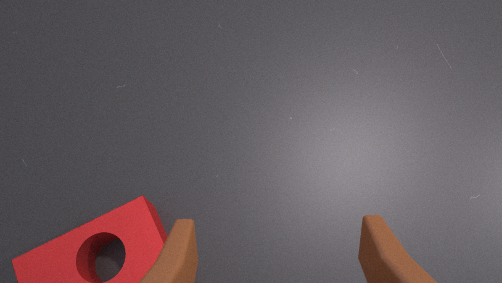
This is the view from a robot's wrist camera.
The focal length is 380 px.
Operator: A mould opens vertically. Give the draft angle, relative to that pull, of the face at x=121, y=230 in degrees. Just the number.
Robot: 90
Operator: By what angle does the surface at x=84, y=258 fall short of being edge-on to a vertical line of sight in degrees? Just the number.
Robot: 0
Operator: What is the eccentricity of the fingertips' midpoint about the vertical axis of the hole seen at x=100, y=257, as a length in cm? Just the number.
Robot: 8
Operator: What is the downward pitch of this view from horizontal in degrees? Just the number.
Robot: 67
